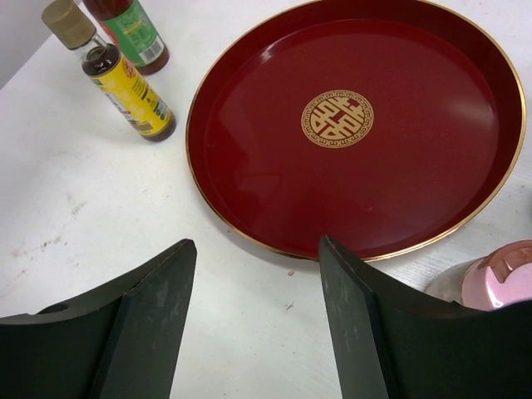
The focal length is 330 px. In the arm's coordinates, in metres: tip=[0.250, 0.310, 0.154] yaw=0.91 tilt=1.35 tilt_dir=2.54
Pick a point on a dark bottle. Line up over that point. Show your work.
Dark bottle: pixel (122, 18)
Where the gripper would land: (301, 299)
Offset right in the image ≈ -0.168 m
Offset up in the image ≈ 0.294 m
Image right, in the arm's axes = (cos(yaw), sin(yaw)) = (cos(0.91), sin(0.91)) = (0.614, 0.790)
Image up, in the arm's axes = (-sin(yaw), cos(yaw)) = (-0.790, 0.614)
Move = offset right * image right + offset up * image up = -0.168 * (0.614, 0.790) + 0.294 * (-0.790, 0.614) = (-0.335, 0.048) m
Goal = tip + move = (0.250, 0.310) + (-0.335, 0.048) = (-0.085, 0.358) m
Distance to move = sqrt((-0.335)^2 + 0.048^2) = 0.338 m
Lined up to begin with (within 0.02 m)? 0.338 >= 0.02, so no
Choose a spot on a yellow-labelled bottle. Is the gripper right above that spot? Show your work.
Yellow-labelled bottle: pixel (111, 72)
Where the gripper would land: (301, 299)
Offset right in the image ≈ -0.141 m
Offset up in the image ≈ 0.182 m
Image right, in the arm's axes = (cos(yaw), sin(yaw)) = (cos(0.91), sin(0.91)) = (0.614, 0.790)
Image up, in the arm's axes = (-sin(yaw), cos(yaw)) = (-0.790, 0.614)
Move = offset right * image right + offset up * image up = -0.141 * (0.614, 0.790) + 0.182 * (-0.790, 0.614) = (-0.230, 0.000) m
Goal = tip + move = (0.250, 0.310) + (-0.230, 0.000) = (0.020, 0.310) m
Distance to move = sqrt((-0.230)^2 + 0.000^2) = 0.230 m
Lined up (within 0.02 m)? 0.230 >= 0.02, so no
